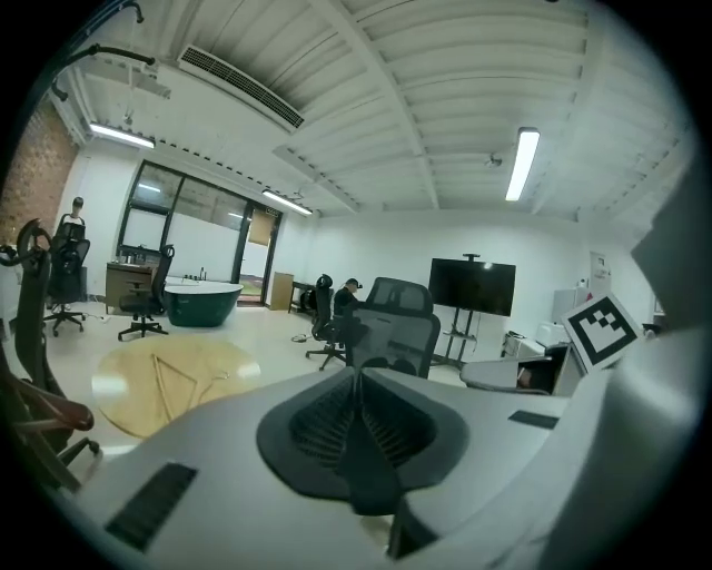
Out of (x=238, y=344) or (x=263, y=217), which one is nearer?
(x=238, y=344)

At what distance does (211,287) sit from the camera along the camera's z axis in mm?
2587

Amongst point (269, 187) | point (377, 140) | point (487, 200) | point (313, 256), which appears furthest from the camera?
point (313, 256)

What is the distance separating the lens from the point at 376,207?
14.307ft

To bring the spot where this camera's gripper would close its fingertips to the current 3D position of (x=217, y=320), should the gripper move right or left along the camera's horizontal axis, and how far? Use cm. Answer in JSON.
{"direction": "left", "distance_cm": 256.1}

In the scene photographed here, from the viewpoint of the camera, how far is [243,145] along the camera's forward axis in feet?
7.354

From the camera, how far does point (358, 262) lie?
14.484 feet

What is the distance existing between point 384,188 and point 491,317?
135.11 inches

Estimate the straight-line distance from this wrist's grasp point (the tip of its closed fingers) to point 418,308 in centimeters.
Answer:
87.1

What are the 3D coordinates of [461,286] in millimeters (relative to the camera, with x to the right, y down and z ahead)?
(1755, 150, 2618)

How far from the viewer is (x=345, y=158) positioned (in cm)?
260.9

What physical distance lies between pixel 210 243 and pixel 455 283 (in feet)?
18.406

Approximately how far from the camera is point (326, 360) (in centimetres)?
223.3

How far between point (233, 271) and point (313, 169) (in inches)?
134.21

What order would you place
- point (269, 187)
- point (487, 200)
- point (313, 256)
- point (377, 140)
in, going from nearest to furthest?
1. point (377, 140)
2. point (487, 200)
3. point (269, 187)
4. point (313, 256)

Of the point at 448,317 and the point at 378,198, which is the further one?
the point at 378,198

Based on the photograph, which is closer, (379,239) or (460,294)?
(460,294)

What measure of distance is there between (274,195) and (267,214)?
1572 mm

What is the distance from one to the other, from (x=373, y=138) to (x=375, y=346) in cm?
270.7

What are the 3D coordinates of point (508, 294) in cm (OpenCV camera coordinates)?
(237.8, 26.3, 212.9)

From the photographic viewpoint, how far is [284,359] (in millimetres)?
2190

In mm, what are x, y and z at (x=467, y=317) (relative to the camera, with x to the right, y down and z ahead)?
(2030, 746, 2764)

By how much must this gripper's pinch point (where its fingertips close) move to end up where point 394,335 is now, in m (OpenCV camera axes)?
(0.182, 0.257, 0.753)

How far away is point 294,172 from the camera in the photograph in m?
3.167

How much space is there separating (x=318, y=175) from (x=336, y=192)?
64.4 cm

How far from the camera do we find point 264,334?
9.325ft

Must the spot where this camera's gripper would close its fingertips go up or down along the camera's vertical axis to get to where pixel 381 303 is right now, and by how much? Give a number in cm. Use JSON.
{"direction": "down", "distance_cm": 8.9}
